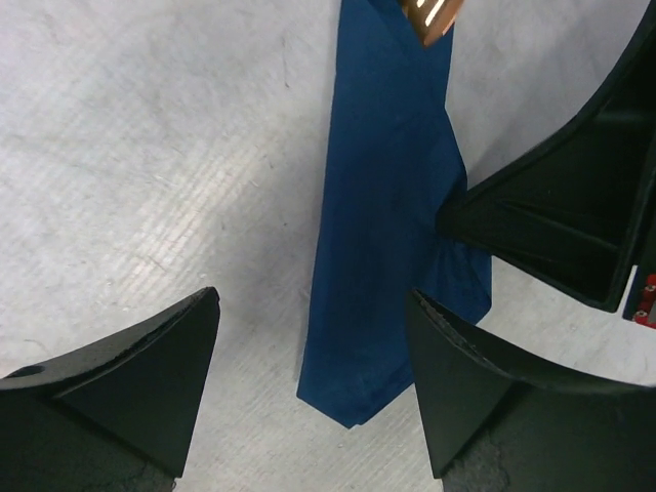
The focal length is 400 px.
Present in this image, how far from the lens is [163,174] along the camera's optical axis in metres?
0.183

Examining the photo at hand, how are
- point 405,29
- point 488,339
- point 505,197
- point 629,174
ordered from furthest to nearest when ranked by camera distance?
point 405,29
point 505,197
point 629,174
point 488,339

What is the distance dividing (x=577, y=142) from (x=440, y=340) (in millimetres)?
81

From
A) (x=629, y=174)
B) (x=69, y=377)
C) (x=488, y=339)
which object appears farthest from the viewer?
(x=629, y=174)

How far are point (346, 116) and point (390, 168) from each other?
0.031 metres

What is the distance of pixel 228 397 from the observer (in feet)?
0.670

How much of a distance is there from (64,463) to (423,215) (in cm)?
16.8

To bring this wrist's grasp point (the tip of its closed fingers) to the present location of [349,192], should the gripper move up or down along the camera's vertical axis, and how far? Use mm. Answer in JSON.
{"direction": "up", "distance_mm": 45}

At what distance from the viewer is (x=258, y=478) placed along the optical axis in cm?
21.4

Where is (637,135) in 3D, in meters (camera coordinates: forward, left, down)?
(0.115, -0.090, -0.033)

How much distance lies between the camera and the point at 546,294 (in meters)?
0.215

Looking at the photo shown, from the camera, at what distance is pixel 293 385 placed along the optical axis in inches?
8.16

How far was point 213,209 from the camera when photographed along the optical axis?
188 mm

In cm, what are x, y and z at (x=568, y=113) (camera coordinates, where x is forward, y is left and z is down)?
(20.0, -12.2, -6.9)

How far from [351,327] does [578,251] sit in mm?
105

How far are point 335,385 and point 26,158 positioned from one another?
0.178 metres

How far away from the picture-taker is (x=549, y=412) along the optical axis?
5.2cm

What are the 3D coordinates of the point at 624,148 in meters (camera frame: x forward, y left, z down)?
(0.119, -0.089, -0.031)

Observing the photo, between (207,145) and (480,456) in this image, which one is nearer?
(480,456)

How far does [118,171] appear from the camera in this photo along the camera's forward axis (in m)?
0.181

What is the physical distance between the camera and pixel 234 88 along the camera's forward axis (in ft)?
0.592

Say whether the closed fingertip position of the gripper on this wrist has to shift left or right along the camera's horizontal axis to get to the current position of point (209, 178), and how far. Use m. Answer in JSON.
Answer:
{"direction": "left", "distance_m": 0.049}

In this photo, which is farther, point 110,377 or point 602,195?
point 602,195

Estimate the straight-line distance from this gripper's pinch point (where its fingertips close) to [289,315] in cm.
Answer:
5.5

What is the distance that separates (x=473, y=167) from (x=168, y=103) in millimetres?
147

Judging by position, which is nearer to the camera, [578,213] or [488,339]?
[488,339]

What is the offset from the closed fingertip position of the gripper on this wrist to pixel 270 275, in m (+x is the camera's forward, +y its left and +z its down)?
(0.047, 0.022, -0.005)
